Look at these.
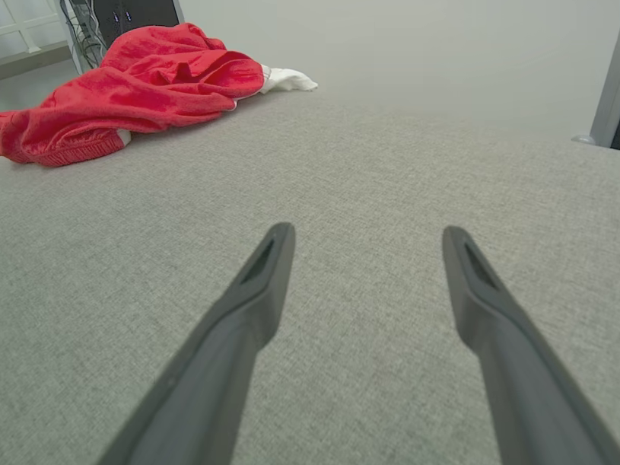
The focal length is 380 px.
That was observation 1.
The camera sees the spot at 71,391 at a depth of 183 millimeters.
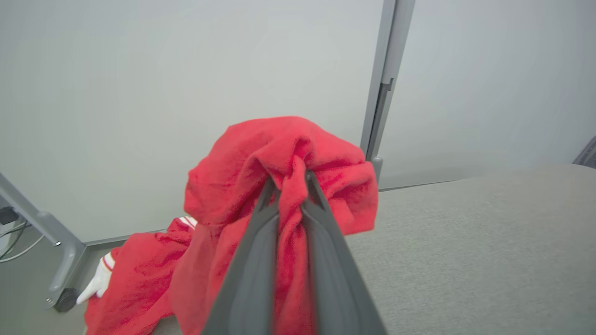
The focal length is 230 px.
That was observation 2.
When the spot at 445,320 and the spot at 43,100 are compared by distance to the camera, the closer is the spot at 445,320.
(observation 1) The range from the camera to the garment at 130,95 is 366 millimeters.
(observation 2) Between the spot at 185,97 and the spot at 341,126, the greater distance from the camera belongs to the spot at 341,126.
